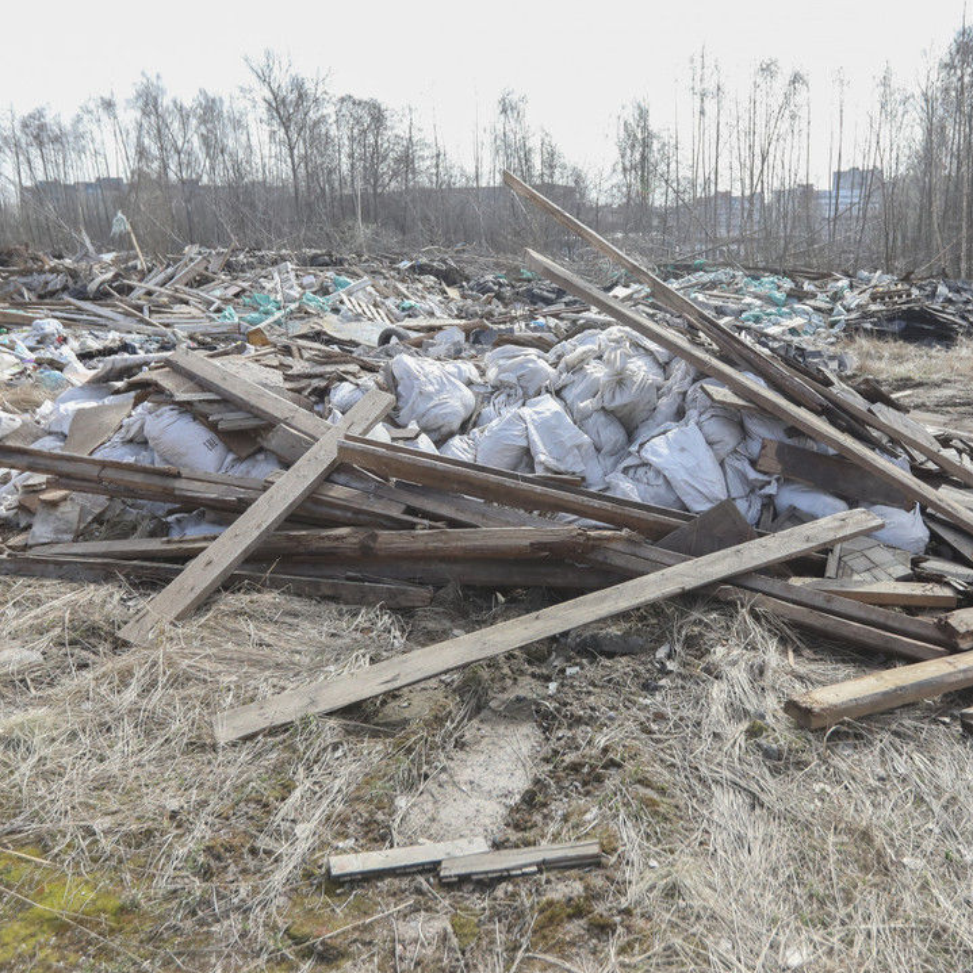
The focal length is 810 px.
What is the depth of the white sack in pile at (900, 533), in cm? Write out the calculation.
Endpoints: (863, 506), (924, 552)
Real size ≈ 39.4 cm
Apparent size = √((924 − 863)² + (552 − 506)²) = 76 px
Distance from the camera = focal length × real size / apparent size = 810 × 39.4 / 76 = 419.9 cm
